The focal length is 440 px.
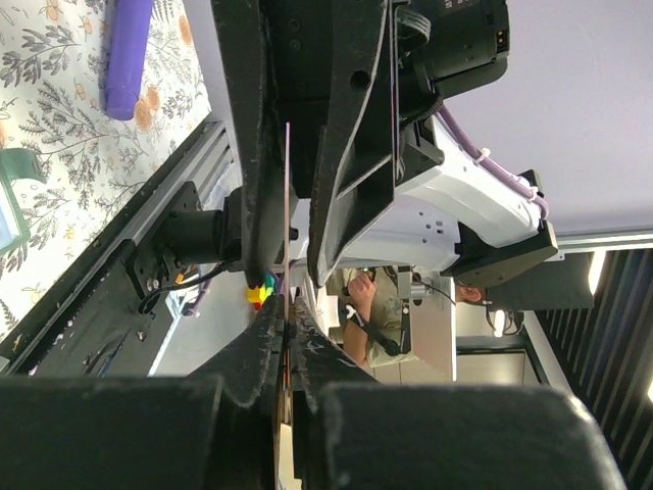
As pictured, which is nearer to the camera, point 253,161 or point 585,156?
point 253,161

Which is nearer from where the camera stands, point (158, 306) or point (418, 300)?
point (158, 306)

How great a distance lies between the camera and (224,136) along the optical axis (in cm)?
75.9

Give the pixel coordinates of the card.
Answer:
(287,203)

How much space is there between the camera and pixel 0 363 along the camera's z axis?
26.7 cm

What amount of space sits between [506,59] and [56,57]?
0.342 metres

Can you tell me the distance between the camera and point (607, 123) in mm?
735

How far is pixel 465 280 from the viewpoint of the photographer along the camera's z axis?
1.691ft

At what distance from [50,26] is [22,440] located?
41.8 centimetres

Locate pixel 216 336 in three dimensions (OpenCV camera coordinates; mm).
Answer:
(-164, 136, 641)

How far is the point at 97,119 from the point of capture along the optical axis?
39.3 centimetres

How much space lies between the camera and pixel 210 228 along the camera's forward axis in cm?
48.6

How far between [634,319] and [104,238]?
12.955 feet

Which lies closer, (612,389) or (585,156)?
(585,156)

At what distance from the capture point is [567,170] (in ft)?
2.564

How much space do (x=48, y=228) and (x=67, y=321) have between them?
7.5 centimetres

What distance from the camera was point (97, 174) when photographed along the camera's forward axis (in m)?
0.388

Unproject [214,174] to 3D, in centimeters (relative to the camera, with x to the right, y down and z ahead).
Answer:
(-18.0, -11.4, 69.4)
